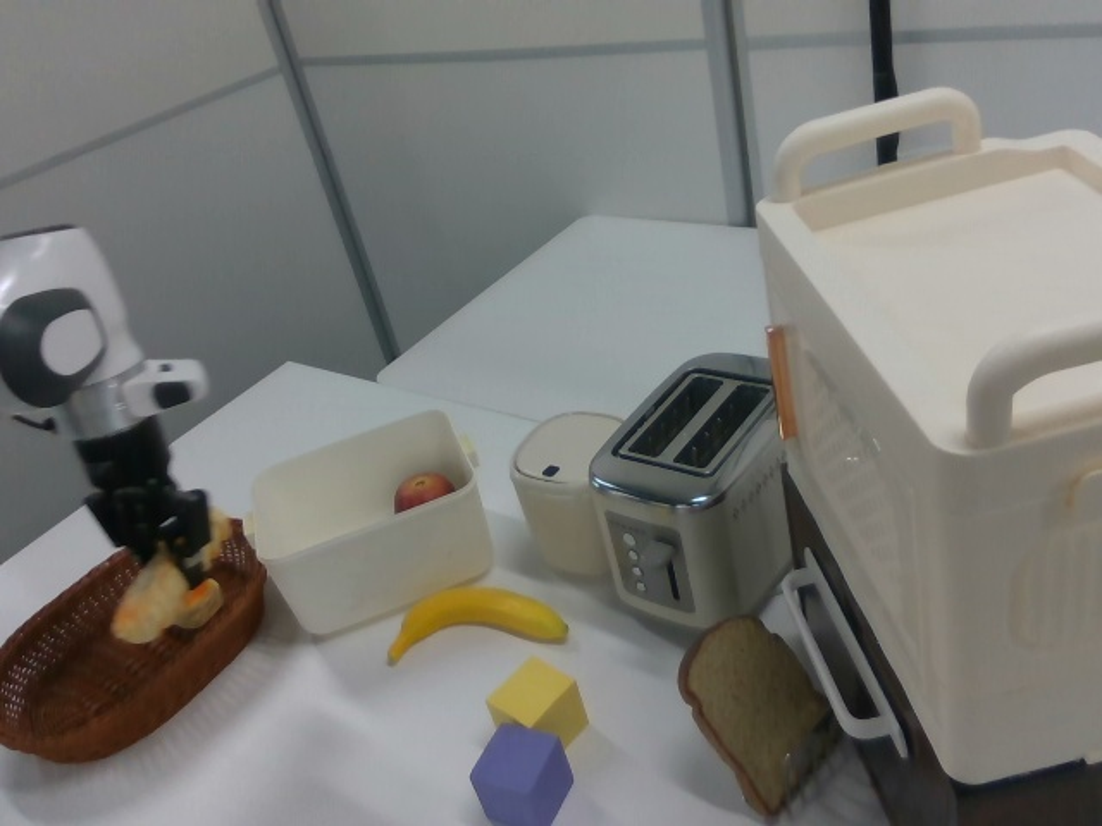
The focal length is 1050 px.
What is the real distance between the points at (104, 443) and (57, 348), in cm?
13.6
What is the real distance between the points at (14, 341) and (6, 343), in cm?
0.6
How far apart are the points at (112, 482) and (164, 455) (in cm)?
5.0
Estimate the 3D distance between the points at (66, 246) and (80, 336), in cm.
8.3
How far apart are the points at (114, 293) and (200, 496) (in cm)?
19.7
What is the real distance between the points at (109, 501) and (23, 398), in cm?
22.1
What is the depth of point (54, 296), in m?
0.831
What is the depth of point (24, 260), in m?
0.839
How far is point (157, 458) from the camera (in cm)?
95.2
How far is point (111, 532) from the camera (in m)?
1.012
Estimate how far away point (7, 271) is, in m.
0.830
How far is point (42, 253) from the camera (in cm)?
84.8
